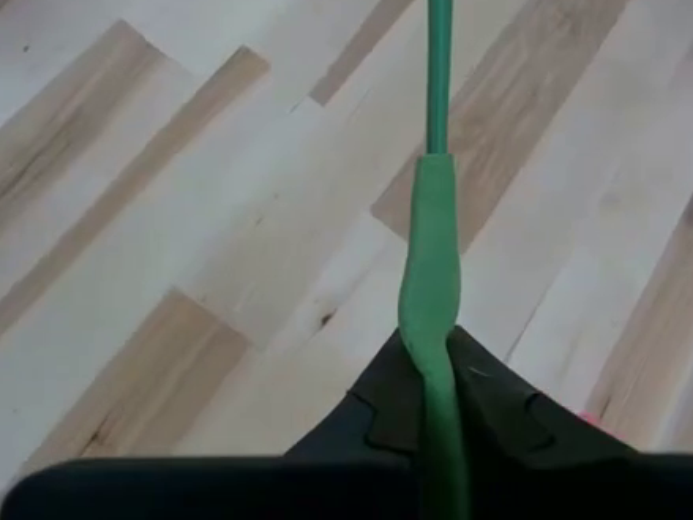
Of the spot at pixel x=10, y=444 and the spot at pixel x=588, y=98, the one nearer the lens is the spot at pixel x=10, y=444.
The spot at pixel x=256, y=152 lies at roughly 220 mm from the camera.
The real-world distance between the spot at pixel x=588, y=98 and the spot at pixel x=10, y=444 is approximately 297 mm.
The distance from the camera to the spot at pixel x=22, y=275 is 195 mm.
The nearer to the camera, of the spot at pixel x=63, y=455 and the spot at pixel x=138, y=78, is the spot at pixel x=63, y=455.
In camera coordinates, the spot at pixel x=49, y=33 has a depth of 212 mm.
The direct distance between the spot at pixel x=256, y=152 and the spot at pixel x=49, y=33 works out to 93 mm.
